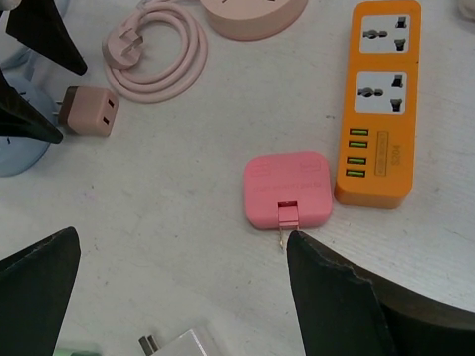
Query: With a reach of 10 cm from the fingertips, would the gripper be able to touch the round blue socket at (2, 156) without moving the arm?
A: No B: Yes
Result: A
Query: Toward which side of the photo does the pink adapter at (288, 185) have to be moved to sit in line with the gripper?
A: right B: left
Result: B
